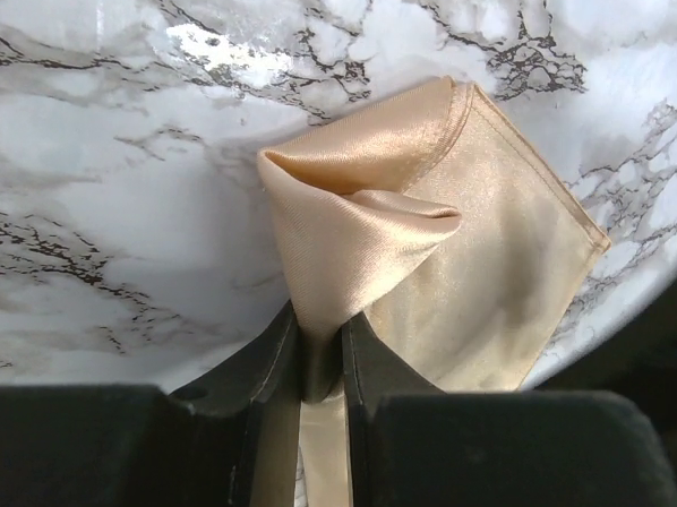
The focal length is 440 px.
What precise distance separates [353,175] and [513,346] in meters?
0.17

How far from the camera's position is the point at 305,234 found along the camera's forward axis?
0.403 feet

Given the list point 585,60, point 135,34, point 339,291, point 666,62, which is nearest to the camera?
point 135,34

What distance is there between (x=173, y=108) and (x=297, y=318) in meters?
0.06

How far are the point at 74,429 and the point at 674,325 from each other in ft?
0.62

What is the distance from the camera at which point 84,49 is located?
0.09 metres

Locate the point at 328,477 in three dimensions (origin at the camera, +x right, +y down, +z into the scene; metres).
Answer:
(-0.004, 0.096, 0.190)

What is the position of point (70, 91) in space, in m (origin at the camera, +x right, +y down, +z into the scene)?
(-0.058, -0.035, 0.095)

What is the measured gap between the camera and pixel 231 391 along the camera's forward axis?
0.247ft

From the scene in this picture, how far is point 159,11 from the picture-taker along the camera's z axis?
9.8 centimetres

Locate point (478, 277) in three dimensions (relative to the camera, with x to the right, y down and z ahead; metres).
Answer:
(0.066, 0.012, 0.209)

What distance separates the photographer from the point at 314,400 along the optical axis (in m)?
0.14

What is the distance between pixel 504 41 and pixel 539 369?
214mm

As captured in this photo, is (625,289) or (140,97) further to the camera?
(625,289)

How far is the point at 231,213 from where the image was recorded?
127mm

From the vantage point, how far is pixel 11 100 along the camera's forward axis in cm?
9.0

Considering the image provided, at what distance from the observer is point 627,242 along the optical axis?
293 millimetres

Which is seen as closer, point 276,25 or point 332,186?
point 276,25

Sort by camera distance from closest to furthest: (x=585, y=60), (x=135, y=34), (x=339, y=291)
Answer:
(x=135, y=34), (x=339, y=291), (x=585, y=60)

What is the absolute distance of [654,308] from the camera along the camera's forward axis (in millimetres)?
163

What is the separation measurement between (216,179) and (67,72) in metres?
0.04

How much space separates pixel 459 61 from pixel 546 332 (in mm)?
186

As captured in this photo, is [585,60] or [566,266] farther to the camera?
[566,266]
